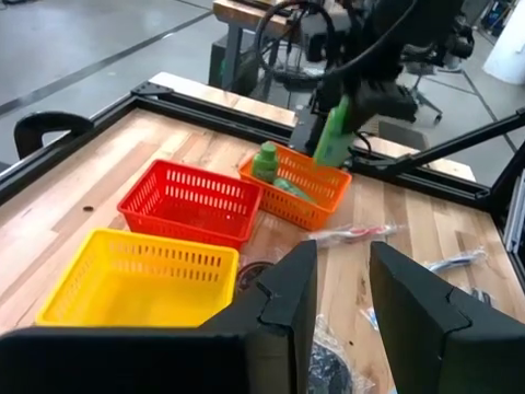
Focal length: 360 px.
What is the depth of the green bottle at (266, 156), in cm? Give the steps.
Physical size ≈ 5.5 cm
Opposite edges: (262, 180), (270, 142)
Size in pixels = √((270 − 262)² + (180 − 142)²) = 39 px
Distance = focal length × physical size / size in pixels = 360 × 5.5 / 39 = 50.8 cm
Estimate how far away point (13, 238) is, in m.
0.39
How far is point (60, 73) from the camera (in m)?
2.34
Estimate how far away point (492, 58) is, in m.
4.58
